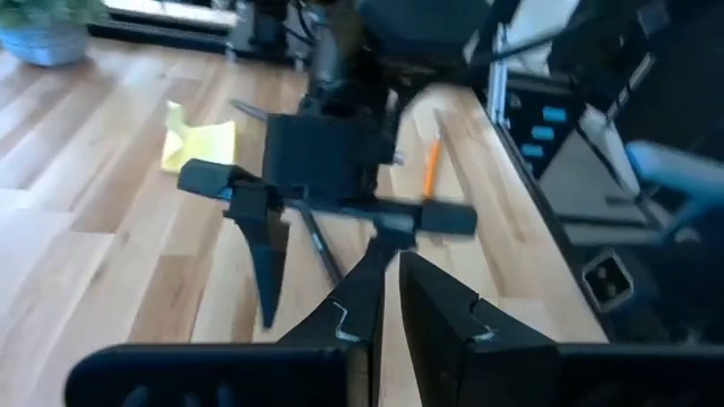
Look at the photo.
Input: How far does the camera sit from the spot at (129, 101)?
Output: 473 millimetres
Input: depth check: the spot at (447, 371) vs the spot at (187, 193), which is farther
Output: The spot at (187, 193)
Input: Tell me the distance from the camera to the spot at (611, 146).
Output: 2574 millimetres
